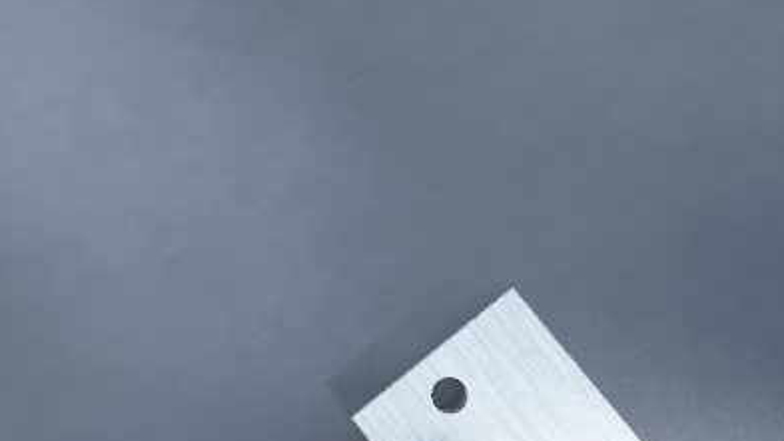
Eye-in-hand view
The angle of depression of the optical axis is 79 deg.
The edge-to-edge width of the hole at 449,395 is 1.2 cm.
